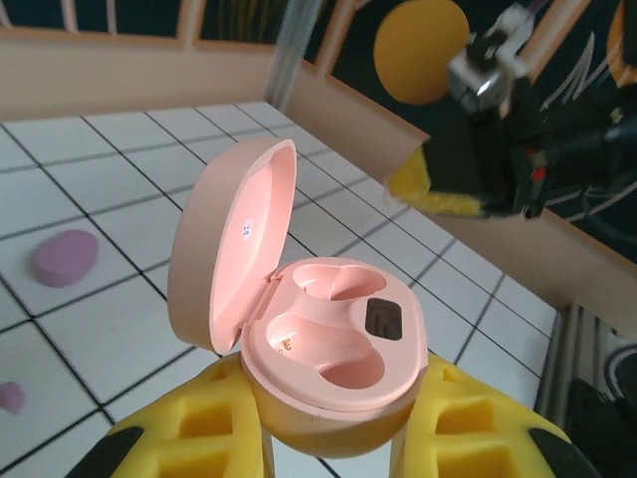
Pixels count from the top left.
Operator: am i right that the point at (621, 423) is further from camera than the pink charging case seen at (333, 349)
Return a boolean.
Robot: True
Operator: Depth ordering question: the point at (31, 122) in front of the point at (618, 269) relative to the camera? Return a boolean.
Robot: True
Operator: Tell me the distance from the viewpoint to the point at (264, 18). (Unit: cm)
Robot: 74.4 centimetres.
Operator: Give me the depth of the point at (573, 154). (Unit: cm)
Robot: The camera is 23.5 centimetres from the point at (573, 154).
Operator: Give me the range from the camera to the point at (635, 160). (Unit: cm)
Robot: It's 23.3 centimetres away.
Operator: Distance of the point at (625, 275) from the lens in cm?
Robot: About 63.6 centimetres from the camera.
